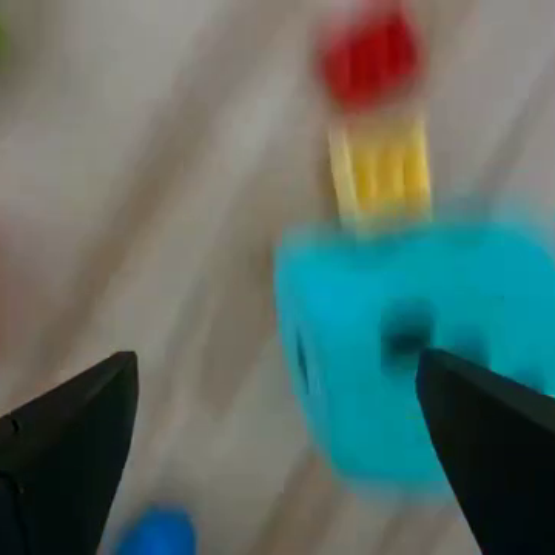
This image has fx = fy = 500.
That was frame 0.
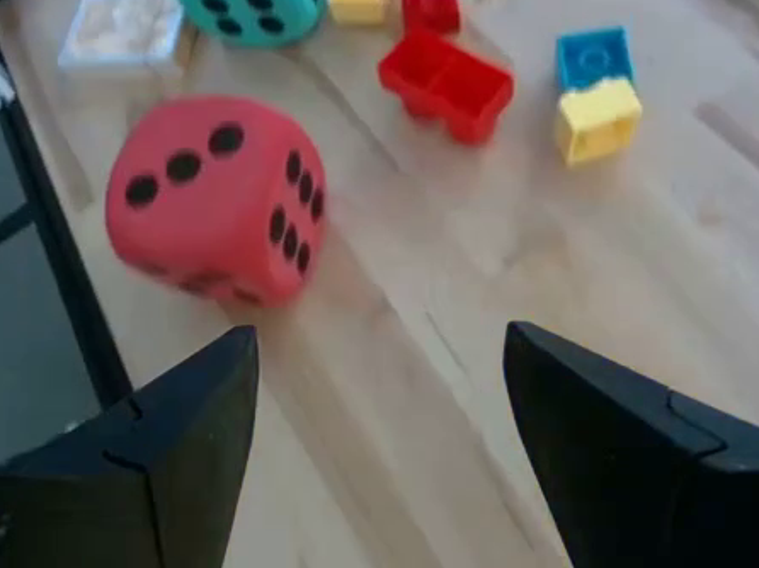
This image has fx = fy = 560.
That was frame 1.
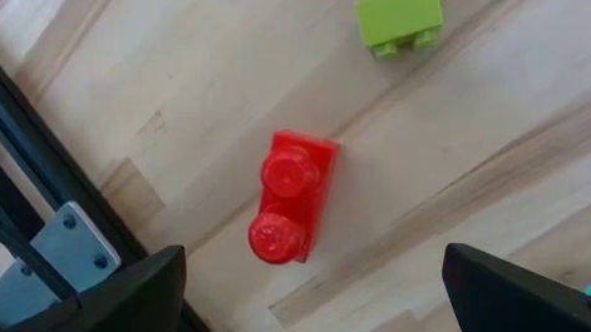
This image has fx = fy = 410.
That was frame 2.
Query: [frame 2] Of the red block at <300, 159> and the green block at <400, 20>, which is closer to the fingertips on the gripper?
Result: The red block
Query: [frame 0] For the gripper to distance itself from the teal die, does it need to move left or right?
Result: Left
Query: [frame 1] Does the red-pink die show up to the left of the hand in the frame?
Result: Yes
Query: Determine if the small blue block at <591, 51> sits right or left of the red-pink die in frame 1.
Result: Right
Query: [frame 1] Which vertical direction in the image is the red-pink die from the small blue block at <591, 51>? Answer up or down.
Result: Down
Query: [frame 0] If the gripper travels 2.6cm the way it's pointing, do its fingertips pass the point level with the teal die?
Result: No
